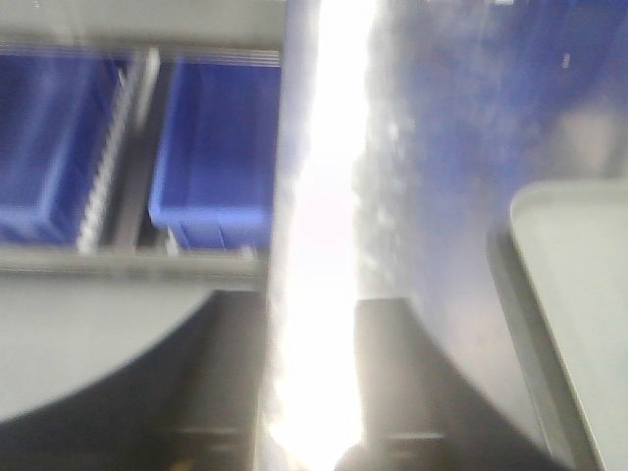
Relative to the spot at pixel (381, 241), the spot at pixel (572, 147) is further back by 0.058 m.
In camera coordinates, the spot at pixel (209, 339) has a depth of 0.096 m.
The picture puts the spot at pixel (99, 87) at a depth of 0.963 m.
The spot at pixel (504, 63) is at a depth of 0.427 m.
From the viewpoint of this photo, the spot at pixel (557, 241) is 0.316 m away.
The z-distance from the camera to the spot at pixel (333, 399) is 0.265 m.
As the crow flies, the spot at pixel (381, 241) to the spot at pixel (504, 63) is 0.224 m.
